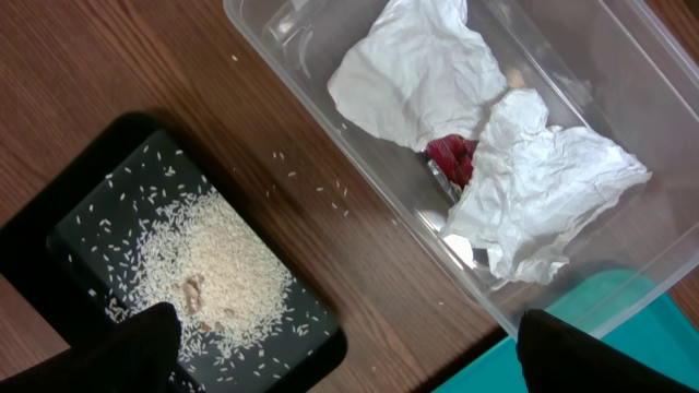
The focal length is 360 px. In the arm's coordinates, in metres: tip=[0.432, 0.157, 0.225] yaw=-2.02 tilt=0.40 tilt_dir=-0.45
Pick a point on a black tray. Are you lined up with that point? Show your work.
Black tray: at (51, 266)
Spot straight below the gripper: (349, 219)
Error right in the image: about -0.278 m
Error up in the image: about -0.047 m
Image right, in the arm's axes = (cos(yaw), sin(yaw)) = (cos(-2.02), sin(-2.02)) = (-0.434, -0.901)
Image up, in the arm's axes = (-sin(yaw), cos(yaw)) = (0.901, -0.434)
Move = error right * image right + error up * image up = -0.278 * (-0.434, -0.901) + (-0.047) * (0.901, -0.434) = (0.078, 0.271) m
Goal = tip + move = (0.432, 0.157) + (0.078, 0.271) = (0.510, 0.428) m
Length of the move = sqrt(0.078^2 + 0.271^2) = 0.282 m
Lined up (within 0.02 m)? 0.282 >= 0.02, so no
